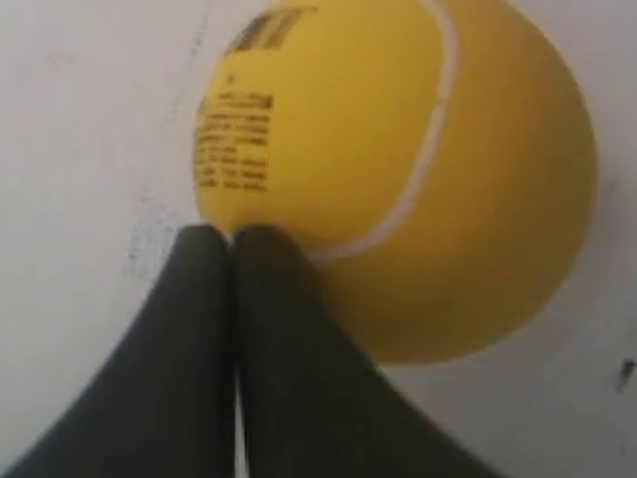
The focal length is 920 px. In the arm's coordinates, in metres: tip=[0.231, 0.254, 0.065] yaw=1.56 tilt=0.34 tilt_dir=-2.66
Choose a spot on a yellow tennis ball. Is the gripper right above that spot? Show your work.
Yellow tennis ball: at (404, 161)
Spot straight below the gripper: (251, 258)
Gap right in the image ≈ 0.025 m
Gap up in the image ≈ 0.025 m
Image right, in the arm's axes = (cos(yaw), sin(yaw)) = (cos(1.56), sin(1.56)) = (0.011, 1.000)
Image up, in the arm's axes = (-sin(yaw), cos(yaw)) = (-1.000, 0.011)
Move = gap right × image right + gap up × image up = 0.025 × (0.011, 1.000) + 0.025 × (-1.000, 0.011) = (-0.025, 0.025) m
Target = tip + move = (0.231, 0.254) + (-0.025, 0.025) = (0.206, 0.279) m
Length of the move = √((-0.025)² + 0.025²) = 0.035 m
Lined up (within 0.02 m)? 0.035 ≥ 0.02, so no
